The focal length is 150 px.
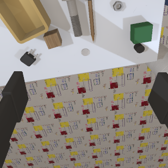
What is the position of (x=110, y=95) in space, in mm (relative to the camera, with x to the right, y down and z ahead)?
(231, 98, 1396)

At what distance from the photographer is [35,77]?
43.3cm

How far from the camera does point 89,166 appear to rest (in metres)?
2.192

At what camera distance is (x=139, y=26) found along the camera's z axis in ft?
1.096

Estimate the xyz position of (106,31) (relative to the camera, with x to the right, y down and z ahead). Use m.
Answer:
(0.056, -0.132, 0.363)

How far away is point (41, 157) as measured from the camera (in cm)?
198.3

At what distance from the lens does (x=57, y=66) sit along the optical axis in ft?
1.363

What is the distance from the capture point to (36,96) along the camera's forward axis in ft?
4.357

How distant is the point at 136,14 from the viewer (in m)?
0.342

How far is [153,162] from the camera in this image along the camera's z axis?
7.330ft

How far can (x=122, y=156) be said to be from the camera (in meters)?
2.085

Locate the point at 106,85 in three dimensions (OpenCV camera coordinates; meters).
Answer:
(0.193, 0.005, 1.315)
